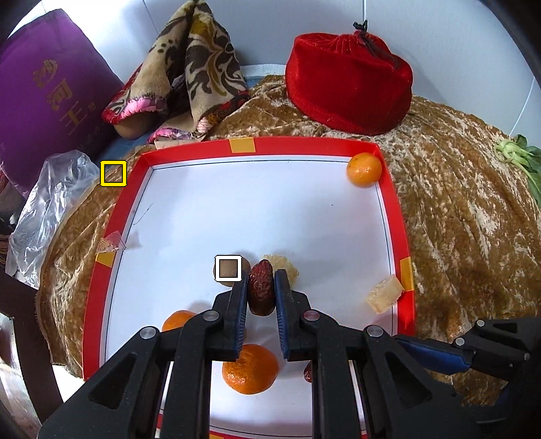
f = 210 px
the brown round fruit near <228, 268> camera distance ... 13.9 centimetres
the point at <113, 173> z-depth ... 21.5 centimetres
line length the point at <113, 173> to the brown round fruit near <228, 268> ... 20.5 centimetres
